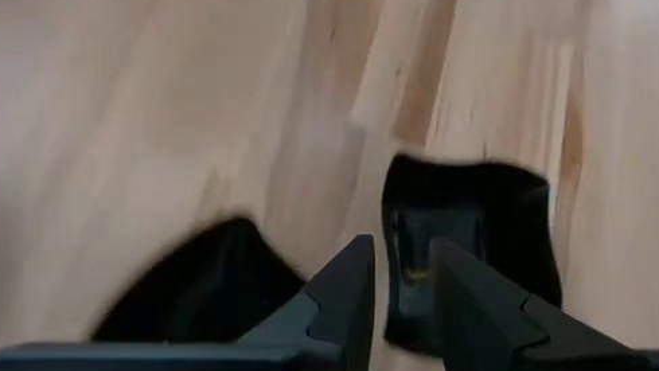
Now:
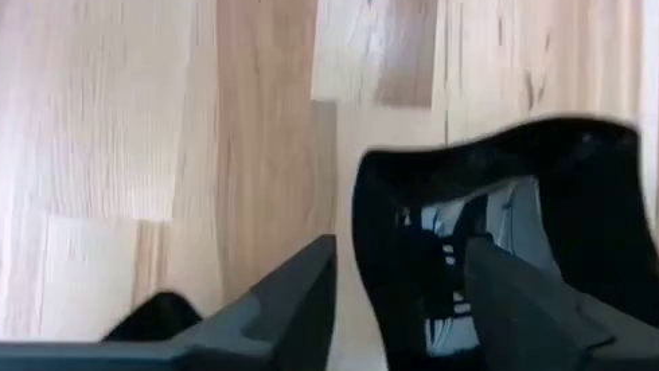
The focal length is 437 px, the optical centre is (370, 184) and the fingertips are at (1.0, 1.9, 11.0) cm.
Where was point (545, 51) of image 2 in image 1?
[495, 136]
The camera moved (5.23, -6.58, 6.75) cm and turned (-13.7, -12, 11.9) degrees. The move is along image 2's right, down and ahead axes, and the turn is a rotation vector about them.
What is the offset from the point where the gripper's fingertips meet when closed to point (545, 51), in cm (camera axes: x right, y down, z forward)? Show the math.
Same point in image 1: (495, 136)
Lens distortion: small
With the camera's turn undone = (495, 136) rotated by (13.7, 12, -11.9) degrees = (587, -24)
Shift in y = -24 - 51 = -75 px
Pixels from centre = -24 - 184 = -208 px
Depth = (focal length × move down - pixels from centre × move ahead) / shift = (437 × (-6.58) - (-208) × 6.75) / (-75) = (-2875.46 - (-1404)) / (-75) = -1471.46 / (-75) = 19.6 cm
Right of the camera = (x - centre x) × depth / focal length = (545 - 370) × 19.6 / 437 = 7.8 cm
Down from the camera = (y - centre y) × depth / focal length = (51 - 184) × 19.6 / 437 = -6.0 cm
From the fingertips = (right, down, depth) - fingertips = (7.8, -6.0, 19.6) - (1.0, 1.9, 11.0) = (6.8, -7.9, 8.6) cm
Between the fingers? no
